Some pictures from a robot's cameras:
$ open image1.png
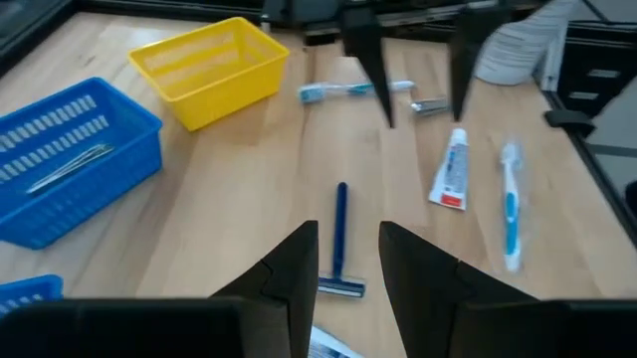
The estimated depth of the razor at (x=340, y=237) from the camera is twenty-nine centimetres.
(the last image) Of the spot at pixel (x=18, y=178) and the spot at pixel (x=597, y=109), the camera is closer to the spot at pixel (x=18, y=178).
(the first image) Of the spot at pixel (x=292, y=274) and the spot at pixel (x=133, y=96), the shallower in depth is the spot at pixel (x=292, y=274).
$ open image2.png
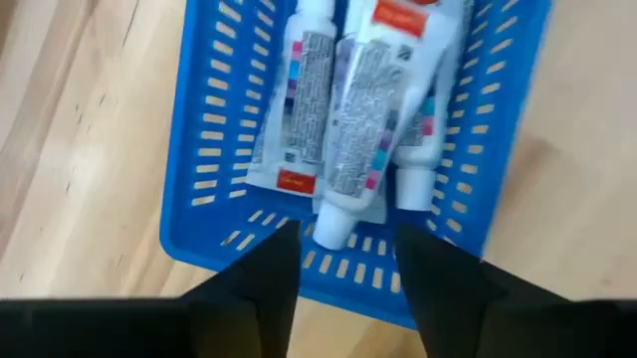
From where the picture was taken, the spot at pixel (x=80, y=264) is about twenty centimetres away.
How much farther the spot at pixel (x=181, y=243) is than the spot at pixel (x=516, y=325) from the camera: seven centimetres.
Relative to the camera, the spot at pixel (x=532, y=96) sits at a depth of fourteen centimetres.
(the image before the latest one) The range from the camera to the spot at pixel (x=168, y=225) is twenty-nine centimetres.
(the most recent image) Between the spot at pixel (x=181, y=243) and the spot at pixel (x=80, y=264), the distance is thirteen centimetres.
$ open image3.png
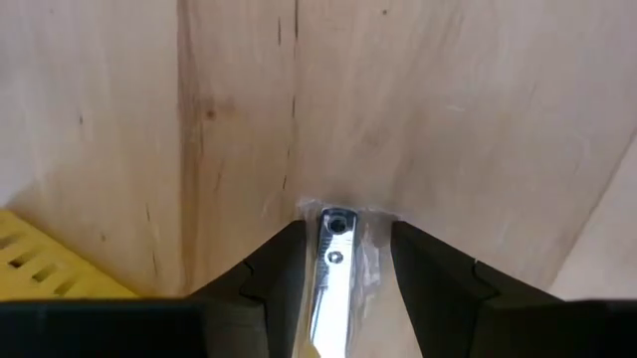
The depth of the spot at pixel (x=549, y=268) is twelve centimetres.
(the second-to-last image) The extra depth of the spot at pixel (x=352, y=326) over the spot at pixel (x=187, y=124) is five centimetres.
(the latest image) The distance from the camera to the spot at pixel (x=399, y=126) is ten centimetres.
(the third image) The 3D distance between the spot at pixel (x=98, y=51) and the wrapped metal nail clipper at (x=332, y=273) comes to ten centimetres.
